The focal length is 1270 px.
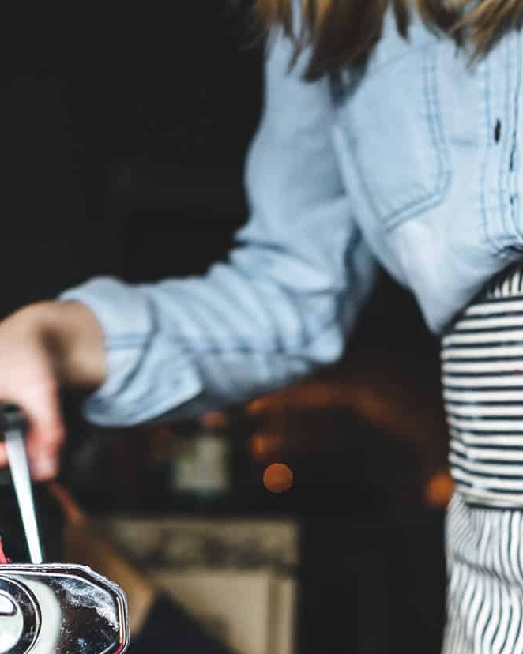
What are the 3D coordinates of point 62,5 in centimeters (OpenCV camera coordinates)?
(-76, -122, 492)

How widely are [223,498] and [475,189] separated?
3.03 meters

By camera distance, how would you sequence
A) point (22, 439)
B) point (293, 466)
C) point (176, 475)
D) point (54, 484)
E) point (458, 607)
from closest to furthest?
point (22, 439)
point (458, 607)
point (54, 484)
point (176, 475)
point (293, 466)

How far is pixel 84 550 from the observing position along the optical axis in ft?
6.31

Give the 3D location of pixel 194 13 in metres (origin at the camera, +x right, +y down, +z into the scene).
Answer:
(-0.26, -1.19, 4.95)

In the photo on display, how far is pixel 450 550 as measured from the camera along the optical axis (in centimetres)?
98

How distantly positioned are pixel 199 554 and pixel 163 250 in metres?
1.98

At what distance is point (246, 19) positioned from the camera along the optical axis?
43.2 inches

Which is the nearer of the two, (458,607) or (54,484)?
(458,607)

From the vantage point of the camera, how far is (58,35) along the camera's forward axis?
4.93 m

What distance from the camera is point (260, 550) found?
3141mm

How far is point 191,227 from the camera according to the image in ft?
16.1

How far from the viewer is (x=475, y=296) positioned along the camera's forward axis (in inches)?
35.2

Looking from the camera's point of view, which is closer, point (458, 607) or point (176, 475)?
point (458, 607)

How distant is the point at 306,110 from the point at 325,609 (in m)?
3.06

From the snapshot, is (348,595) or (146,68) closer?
(348,595)

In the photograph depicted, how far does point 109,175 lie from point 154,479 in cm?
135

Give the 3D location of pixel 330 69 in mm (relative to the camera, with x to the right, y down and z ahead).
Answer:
(52, -191, 967)

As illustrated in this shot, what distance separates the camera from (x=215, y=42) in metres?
4.95

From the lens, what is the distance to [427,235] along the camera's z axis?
886mm

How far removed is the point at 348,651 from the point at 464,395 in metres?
3.07

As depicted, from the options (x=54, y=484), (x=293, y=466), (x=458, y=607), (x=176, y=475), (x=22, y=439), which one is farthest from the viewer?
(x=293, y=466)

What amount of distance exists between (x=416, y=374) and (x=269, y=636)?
200 centimetres
